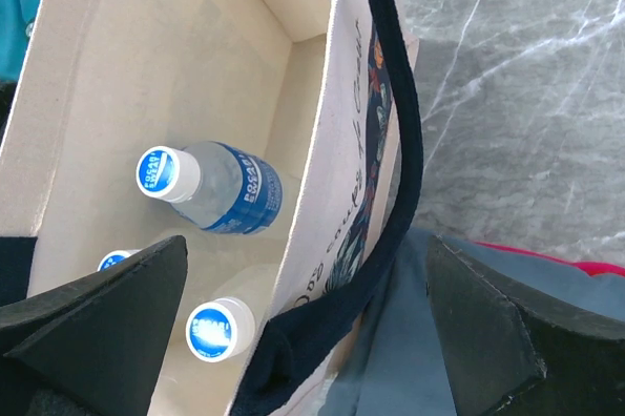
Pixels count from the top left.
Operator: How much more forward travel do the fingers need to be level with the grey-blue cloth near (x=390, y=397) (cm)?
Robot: 0.5 cm
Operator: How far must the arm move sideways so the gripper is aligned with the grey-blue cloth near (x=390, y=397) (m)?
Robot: right by 0.063 m
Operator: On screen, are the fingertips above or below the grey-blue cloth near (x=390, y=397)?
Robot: above
